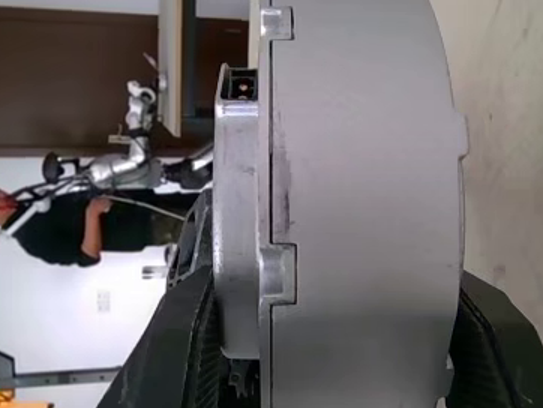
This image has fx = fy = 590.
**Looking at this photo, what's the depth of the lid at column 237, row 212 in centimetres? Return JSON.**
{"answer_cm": 8.5}

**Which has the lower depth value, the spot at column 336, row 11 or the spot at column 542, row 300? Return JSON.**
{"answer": "spot at column 336, row 11"}

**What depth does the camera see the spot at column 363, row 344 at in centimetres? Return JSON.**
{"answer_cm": 7.6}

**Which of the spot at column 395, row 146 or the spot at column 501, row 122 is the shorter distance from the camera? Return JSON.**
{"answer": "spot at column 395, row 146"}

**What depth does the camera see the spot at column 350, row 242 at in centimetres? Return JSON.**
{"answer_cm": 7.4}

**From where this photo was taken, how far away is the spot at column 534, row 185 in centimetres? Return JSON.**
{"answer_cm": 20.5}

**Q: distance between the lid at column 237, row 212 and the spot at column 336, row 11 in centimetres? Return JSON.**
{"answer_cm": 3.3}

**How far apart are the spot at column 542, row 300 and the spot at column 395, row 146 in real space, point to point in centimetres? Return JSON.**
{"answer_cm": 15.5}

